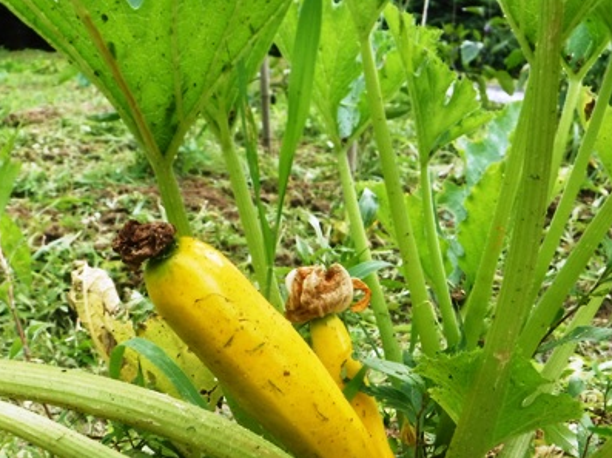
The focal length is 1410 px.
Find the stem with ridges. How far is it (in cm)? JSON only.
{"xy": [154, 423], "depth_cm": 68.3}
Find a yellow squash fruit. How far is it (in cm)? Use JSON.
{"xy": [265, 370], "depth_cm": 71.6}
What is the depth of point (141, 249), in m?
0.686
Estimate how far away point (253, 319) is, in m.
0.710
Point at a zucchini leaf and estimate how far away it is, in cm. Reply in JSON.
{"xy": [517, 401], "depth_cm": 69.8}
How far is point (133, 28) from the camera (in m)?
0.683
